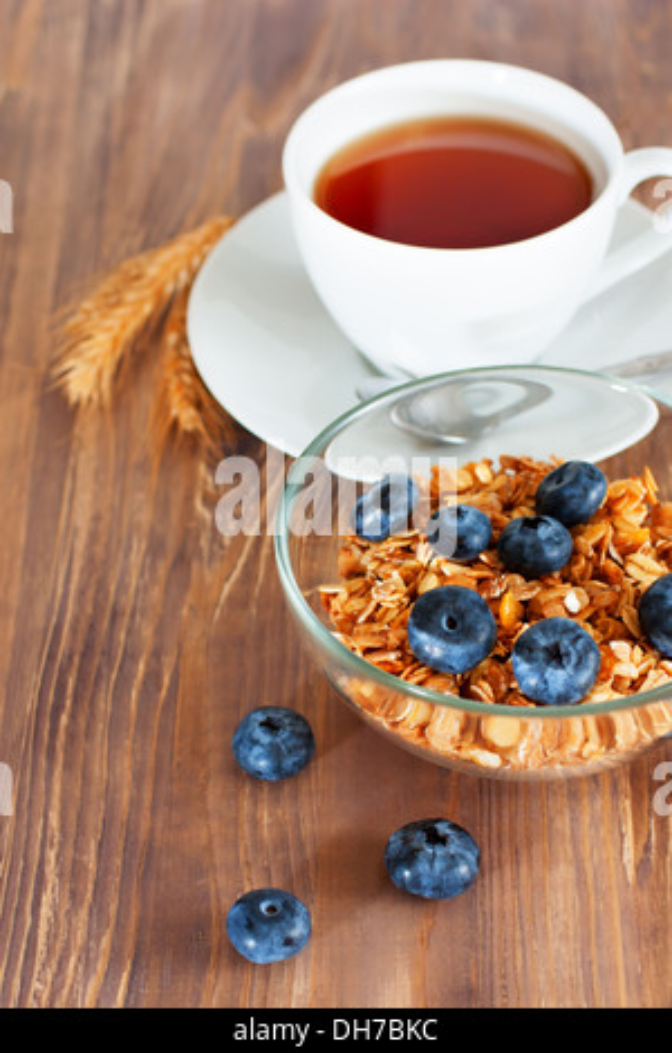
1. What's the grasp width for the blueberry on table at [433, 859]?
Width-wise, the blueberry on table at [433, 859] comes in at 0.017 metres.
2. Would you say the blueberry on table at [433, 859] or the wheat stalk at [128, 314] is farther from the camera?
In this photo, of the blueberry on table at [433, 859] and the wheat stalk at [128, 314], the more distant one is the wheat stalk.
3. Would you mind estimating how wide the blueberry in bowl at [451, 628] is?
The true width of the blueberry in bowl at [451, 628] is 0.016 metres.
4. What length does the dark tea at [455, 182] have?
The real-world length of the dark tea at [455, 182] comes to approximately 0.062 metres.
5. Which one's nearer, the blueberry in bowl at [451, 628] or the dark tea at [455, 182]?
Of the blueberry in bowl at [451, 628] and the dark tea at [455, 182], the camera is closer to the blueberry in bowl.
